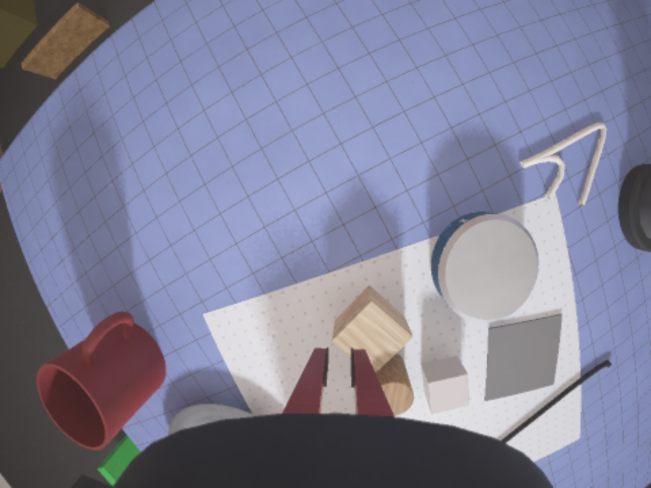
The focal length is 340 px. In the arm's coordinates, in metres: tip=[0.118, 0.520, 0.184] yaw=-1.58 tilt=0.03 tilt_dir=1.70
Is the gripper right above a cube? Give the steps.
Cube: at (372, 328)
Where the gripper would land: (347, 267)
Offset right in the picture ≈ 0.019 m
Offset up in the picture ≈ -0.036 m
Picture right, in the arm's axes = (cos(yaw), sin(yaw)) = (cos(-1.58), sin(-1.58)) = (-0.009, -1.000)
Picture up, in the arm's axes = (-sin(yaw), cos(yaw)) = (1.000, -0.009)
Move = offset right · picture right + offset up · picture up = 0.019 · (-0.009, -1.000) + (-0.036) · (1.000, -0.009) = (-0.036, -0.019) m
Goal = tip + move = (0.118, 0.520) + (-0.036, -0.019) = (0.082, 0.501) m
Distance to move = √((-0.036)² + (-0.019)²) = 0.041 m
Lined up (within 0.02 m)? 0.041 ≥ 0.02, so no
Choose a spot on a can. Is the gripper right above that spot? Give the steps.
Can: at (484, 266)
Where the gripper would land: (347, 267)
Offset right in the picture ≈ 0.101 m
Offset up in the picture ≈ 0.011 m
Picture right, in the arm's axes = (cos(yaw), sin(yaw)) = (cos(-1.58), sin(-1.58)) = (-0.009, -1.000)
Picture up, in the arm's axes = (-sin(yaw), cos(yaw)) = (1.000, -0.009)
Move = offset right · picture right + offset up · picture up = 0.101 · (-0.009, -1.000) + 0.011 · (1.000, -0.009) = (0.010, -0.101) m
Goal = tip + move = (0.118, 0.520) + (0.010, -0.101) = (0.128, 0.419) m
Distance to move = √(0.010² + (-0.101)²) = 0.101 m
Lined up (within 0.02 m)? 0.101 ≥ 0.02, so no
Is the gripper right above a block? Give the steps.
Block: at (445, 384)
Where the gripper would land: (347, 267)
Offset right in the picture ≈ 0.083 m
Offset up in the picture ≈ -0.088 m
Picture right, in the arm's axes = (cos(yaw), sin(yaw)) = (cos(-1.58), sin(-1.58)) = (-0.009, -1.000)
Picture up, in the arm's axes = (-sin(yaw), cos(yaw)) = (1.000, -0.009)
Move = offset right · picture right + offset up · picture up = 0.083 · (-0.009, -1.000) + (-0.088) · (1.000, -0.009) = (-0.089, -0.082) m
Goal = tip + move = (0.118, 0.520) + (-0.089, -0.082) = (0.029, 0.438) m
Distance to move = √((-0.089)² + (-0.082)²) = 0.121 m
Lined up (within 0.02 m)? 0.121 ≥ 0.02, so no
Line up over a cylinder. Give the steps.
Cylinder: at (396, 384)
Where the gripper would land: (347, 267)
Offset right in the picture ≈ 0.040 m
Offset up in the picture ≈ -0.076 m
Picture right, in the arm's axes = (cos(yaw), sin(yaw)) = (cos(-1.58), sin(-1.58)) = (-0.009, -1.000)
Picture up, in the arm's axes = (-sin(yaw), cos(yaw)) = (1.000, -0.009)
Move = offset right · picture right + offset up · picture up = 0.040 · (-0.009, -1.000) + (-0.076) · (1.000, -0.009) = (-0.076, -0.039) m
Goal = tip + move = (0.118, 0.520) + (-0.076, -0.039) = (0.042, 0.481) m
Distance to move = √((-0.076)² + (-0.039)²) = 0.085 m
Lined up to begin with (within 0.02 m)? 0.085 ≥ 0.02, so no
